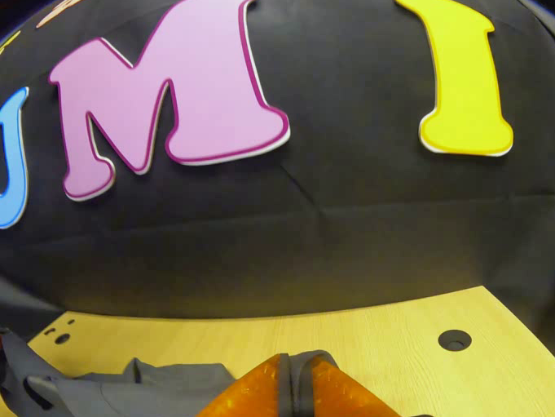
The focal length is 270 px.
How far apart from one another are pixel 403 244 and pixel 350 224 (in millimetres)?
92

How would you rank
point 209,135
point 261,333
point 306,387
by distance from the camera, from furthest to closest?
point 261,333 > point 209,135 > point 306,387

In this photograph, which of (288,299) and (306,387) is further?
(288,299)

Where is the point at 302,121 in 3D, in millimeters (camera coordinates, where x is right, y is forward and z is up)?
(28, 282, 114)

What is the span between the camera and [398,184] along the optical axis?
305 mm

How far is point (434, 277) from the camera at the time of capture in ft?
1.214

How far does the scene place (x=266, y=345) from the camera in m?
0.365

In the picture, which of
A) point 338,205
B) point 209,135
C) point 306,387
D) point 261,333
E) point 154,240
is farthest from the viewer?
point 261,333

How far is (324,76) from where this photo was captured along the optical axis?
259 mm

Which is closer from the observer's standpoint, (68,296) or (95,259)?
(95,259)

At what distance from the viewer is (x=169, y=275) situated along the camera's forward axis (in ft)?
1.299

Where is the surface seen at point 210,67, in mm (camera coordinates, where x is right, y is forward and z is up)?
(-79, 259, 192)

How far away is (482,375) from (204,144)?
0.488 metres

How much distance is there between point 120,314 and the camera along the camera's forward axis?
47.5 centimetres

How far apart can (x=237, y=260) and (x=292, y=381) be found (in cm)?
28.0

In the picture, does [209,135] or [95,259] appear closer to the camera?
[209,135]

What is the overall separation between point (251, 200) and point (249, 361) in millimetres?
273

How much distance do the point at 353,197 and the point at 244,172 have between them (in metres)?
0.139

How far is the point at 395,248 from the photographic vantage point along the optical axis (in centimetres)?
34.7

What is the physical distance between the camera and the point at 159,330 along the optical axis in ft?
1.431

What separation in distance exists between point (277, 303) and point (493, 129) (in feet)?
1.523

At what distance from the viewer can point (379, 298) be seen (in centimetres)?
39.7

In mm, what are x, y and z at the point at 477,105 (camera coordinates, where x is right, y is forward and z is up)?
(258, 244, 170)
